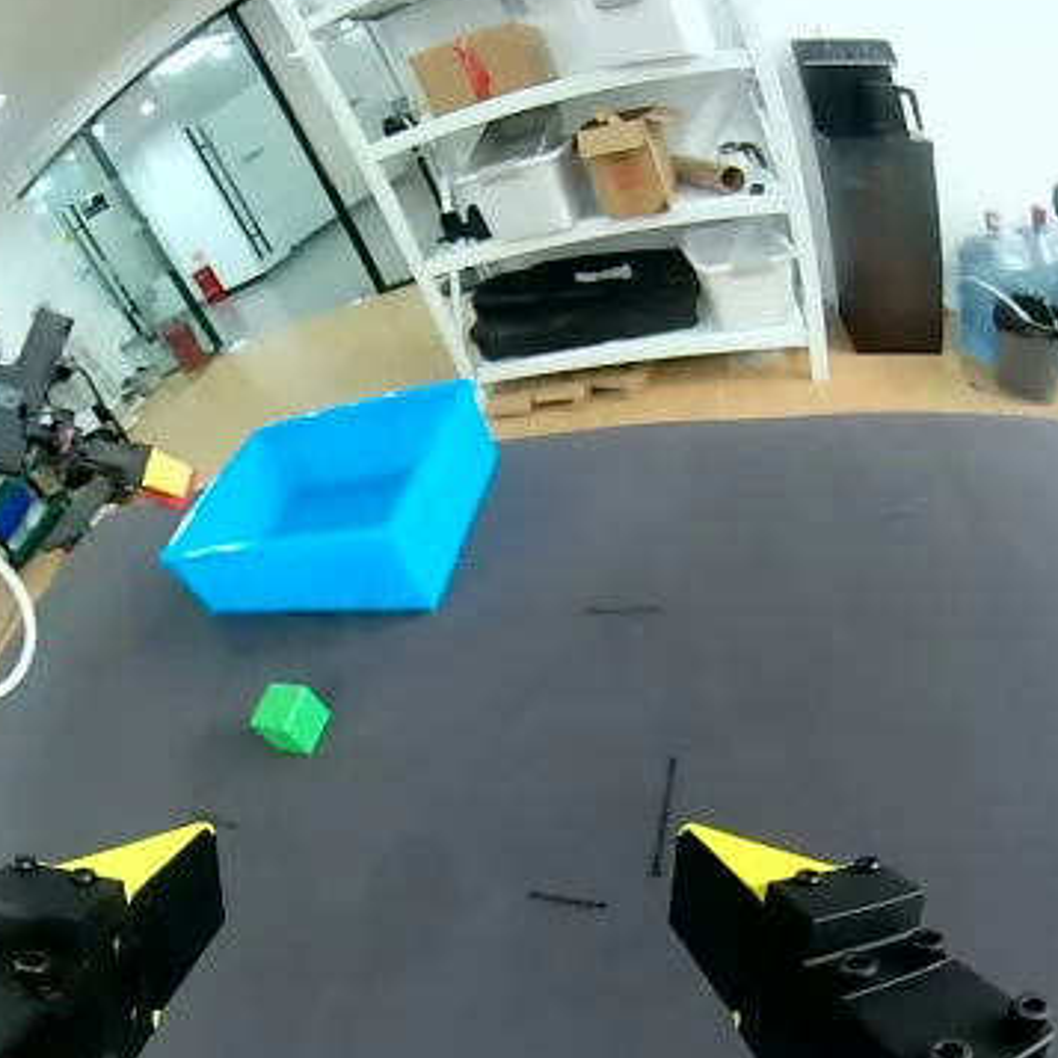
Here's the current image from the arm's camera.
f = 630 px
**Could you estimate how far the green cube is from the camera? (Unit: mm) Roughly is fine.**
Roughly 349 millimeters from the viewpoint.

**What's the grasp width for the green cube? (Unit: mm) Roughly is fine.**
45 millimeters wide.

